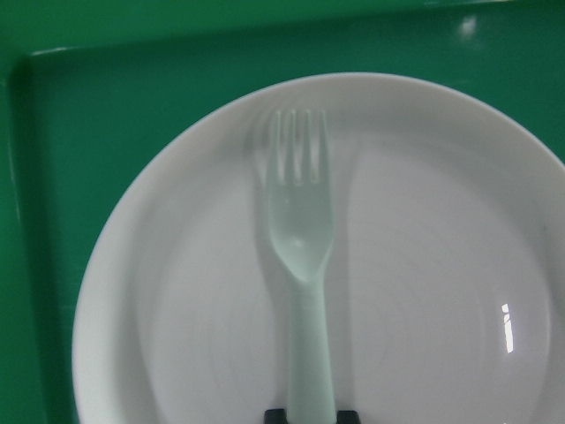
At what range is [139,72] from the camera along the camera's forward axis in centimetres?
15.6

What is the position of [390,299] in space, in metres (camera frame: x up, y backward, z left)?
(-0.032, -0.154, -0.040)

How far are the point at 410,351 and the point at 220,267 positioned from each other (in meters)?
0.078

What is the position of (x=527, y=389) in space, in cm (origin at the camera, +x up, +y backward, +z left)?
(-6.6, -15.3, -9.1)

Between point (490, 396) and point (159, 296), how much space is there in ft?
0.421

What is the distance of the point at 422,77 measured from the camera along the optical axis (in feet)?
0.515

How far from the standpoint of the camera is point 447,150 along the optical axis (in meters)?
0.152

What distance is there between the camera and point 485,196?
154mm

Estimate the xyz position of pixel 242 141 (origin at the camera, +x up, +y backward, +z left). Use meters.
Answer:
(0.026, -0.148, 0.015)

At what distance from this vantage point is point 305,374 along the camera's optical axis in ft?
0.471

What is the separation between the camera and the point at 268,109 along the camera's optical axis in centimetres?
14.5

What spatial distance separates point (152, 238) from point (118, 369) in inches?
1.85

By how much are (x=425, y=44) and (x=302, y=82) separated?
54 mm

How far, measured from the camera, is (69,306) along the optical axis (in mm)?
155

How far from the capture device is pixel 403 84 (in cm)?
13.9

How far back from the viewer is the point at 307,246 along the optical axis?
0.498 ft

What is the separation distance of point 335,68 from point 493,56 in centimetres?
6.1

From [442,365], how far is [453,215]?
56mm
